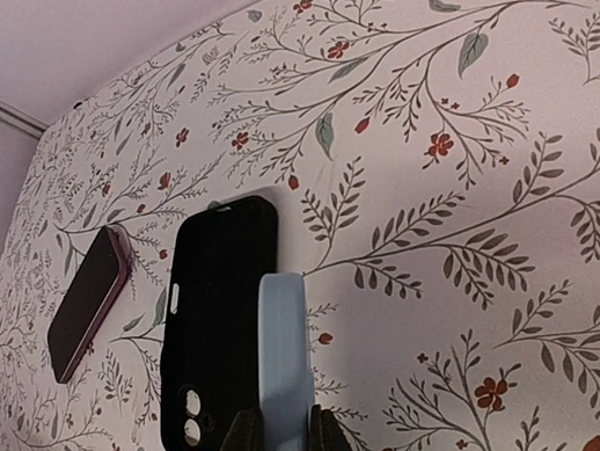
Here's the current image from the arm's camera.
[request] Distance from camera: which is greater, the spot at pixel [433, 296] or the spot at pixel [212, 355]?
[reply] The spot at pixel [212, 355].
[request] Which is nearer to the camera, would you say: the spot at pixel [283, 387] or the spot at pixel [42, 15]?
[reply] The spot at pixel [283, 387].
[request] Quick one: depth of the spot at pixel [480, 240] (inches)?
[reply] About 6.1 in.
